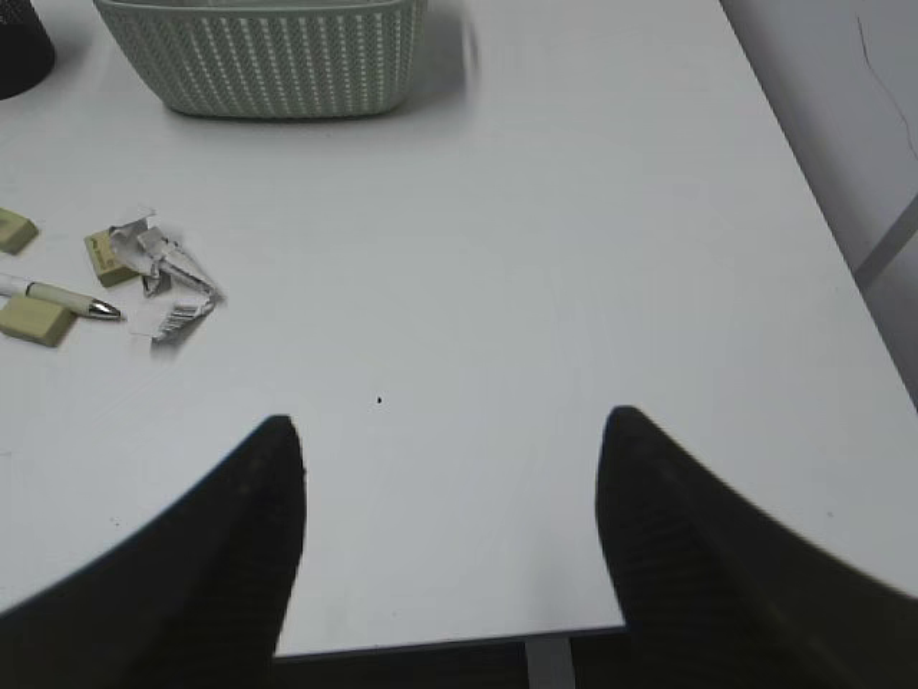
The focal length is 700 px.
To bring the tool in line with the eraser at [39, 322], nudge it left.
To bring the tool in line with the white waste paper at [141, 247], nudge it left.
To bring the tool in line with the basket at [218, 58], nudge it left.
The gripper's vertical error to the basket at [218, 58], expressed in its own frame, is 0.039 m up.
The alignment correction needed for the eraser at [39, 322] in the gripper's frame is 0.218 m left and 0.085 m down.
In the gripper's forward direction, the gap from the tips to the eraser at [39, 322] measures 0.251 m.
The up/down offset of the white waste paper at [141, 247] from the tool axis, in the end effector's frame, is 0.053 m down.
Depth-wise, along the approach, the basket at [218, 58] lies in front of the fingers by 0.359 m.
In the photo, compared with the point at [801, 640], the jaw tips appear higher.
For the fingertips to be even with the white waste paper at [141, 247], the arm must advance 0.278 m.
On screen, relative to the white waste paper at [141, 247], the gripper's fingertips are lower.
